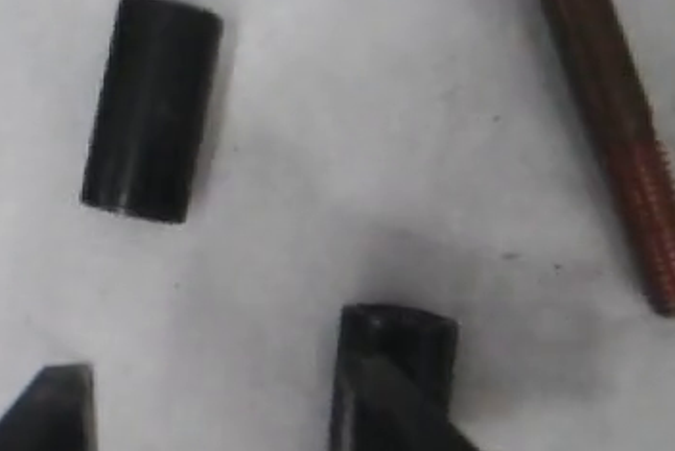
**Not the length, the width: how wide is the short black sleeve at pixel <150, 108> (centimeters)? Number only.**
1.7

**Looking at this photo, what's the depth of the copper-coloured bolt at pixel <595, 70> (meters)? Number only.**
0.140

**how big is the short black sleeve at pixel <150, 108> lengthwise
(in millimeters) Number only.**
33

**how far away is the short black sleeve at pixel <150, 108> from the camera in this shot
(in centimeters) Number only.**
14.3

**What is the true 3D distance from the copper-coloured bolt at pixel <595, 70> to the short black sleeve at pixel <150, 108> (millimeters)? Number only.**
66

